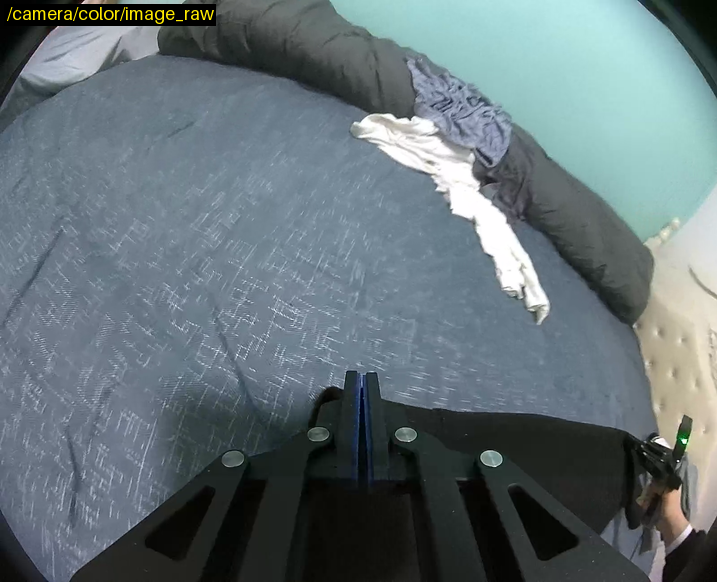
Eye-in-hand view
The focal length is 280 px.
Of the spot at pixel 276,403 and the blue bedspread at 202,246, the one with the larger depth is the blue bedspread at 202,246.
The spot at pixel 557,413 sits 0.279 meters from the camera.
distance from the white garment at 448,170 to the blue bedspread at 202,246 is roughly 0.419 meters
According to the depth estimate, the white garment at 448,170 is 0.430 meters from the camera.
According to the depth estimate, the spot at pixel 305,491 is 0.058 meters from the camera.
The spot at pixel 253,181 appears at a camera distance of 0.238 meters.
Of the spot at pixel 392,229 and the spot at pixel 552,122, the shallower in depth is the spot at pixel 392,229.
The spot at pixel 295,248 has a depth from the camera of 0.216 meters.
